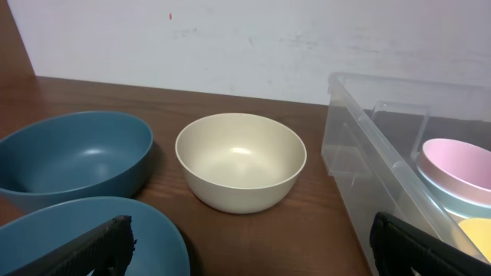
Input: Measured horizontally, which side edge of the photo is a longer distance from the blue dish at [74, 157]: left or right?
Output: right
Input: If the photo were rotated a quarter turn clockwise, would the blue dish at [74, 157] end up nearer the top or bottom?
Output: top
